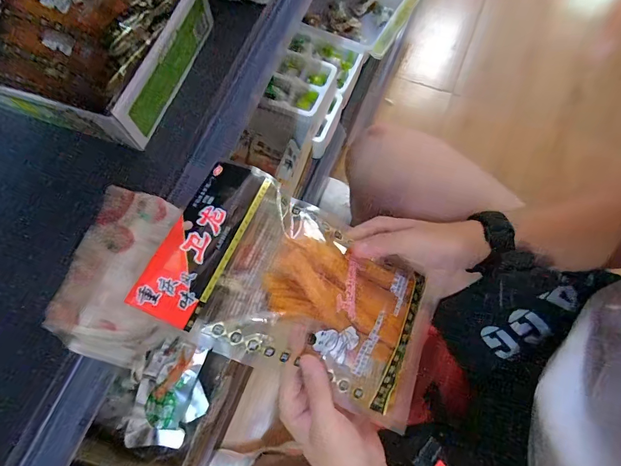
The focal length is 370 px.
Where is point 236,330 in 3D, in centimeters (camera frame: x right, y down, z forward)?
(-5.5, 7.3, 27.1)

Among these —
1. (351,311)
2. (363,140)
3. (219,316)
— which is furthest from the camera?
(363,140)

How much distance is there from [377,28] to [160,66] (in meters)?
0.749

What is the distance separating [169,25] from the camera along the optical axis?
0.358 meters

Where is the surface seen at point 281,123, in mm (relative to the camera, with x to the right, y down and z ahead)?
(-56, -212, 710)

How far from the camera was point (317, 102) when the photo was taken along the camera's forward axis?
672mm

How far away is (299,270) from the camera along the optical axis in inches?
11.50

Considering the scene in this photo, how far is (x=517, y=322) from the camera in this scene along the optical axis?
0.408m

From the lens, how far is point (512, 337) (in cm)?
41.6

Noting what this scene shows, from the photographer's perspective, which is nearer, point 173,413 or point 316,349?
point 316,349

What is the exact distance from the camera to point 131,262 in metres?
0.327

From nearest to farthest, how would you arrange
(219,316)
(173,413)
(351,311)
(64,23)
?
(219,316) → (351,311) → (64,23) → (173,413)

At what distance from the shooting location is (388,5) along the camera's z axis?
941 mm

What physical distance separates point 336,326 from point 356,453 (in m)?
0.101

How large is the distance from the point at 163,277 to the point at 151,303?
19 mm

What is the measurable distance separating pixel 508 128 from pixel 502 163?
0.446 feet

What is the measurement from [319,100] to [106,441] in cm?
66.0

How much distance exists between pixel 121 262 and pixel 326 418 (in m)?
0.220

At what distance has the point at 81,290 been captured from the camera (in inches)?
12.44

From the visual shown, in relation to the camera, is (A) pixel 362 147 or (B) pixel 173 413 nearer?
(A) pixel 362 147

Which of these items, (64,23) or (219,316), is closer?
(219,316)

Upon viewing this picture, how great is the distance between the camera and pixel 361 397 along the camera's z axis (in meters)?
0.300

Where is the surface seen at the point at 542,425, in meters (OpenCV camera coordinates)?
(0.208, 0.173, 0.329)
